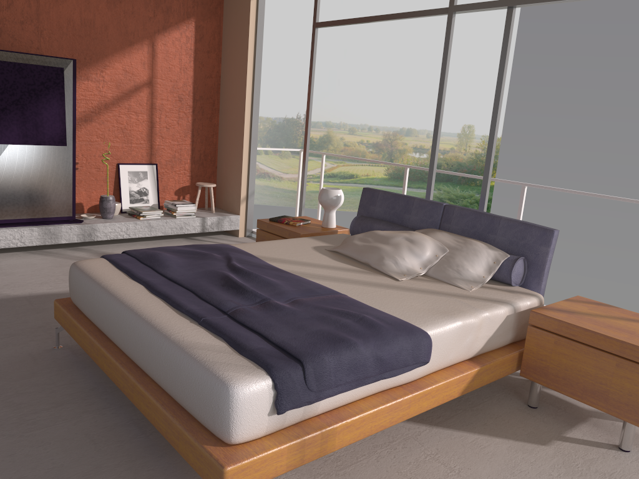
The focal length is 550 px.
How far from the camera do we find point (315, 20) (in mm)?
5563

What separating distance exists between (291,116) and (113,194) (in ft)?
57.1

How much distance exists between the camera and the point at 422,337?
2524 millimetres

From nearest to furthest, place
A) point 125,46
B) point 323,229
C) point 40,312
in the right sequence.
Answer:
1. point 40,312
2. point 323,229
3. point 125,46

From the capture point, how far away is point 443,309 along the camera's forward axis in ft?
9.47

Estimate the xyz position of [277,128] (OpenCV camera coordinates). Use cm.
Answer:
(-175, -461, 2304)

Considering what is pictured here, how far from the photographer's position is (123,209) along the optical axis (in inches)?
245

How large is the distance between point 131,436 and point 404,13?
3.90 m

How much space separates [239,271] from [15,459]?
4.43ft

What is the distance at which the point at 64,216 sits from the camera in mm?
5442

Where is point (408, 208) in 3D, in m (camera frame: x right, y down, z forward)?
(0.68, -0.24, 4.23)

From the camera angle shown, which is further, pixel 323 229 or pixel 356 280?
pixel 323 229

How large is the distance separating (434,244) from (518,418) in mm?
1165

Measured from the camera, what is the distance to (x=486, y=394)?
3.22 meters

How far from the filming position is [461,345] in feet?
9.18

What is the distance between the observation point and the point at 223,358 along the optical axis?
2.12 metres

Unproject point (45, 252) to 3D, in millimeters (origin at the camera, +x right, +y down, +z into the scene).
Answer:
(-2665, 130, 5378)

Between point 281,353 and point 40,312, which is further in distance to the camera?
point 40,312

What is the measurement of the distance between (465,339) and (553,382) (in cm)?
58

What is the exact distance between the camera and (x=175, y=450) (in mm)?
2457

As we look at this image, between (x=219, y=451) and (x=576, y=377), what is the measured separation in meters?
1.89

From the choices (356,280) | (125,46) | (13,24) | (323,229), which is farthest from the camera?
(125,46)

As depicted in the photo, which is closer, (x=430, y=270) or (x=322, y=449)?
(x=322, y=449)
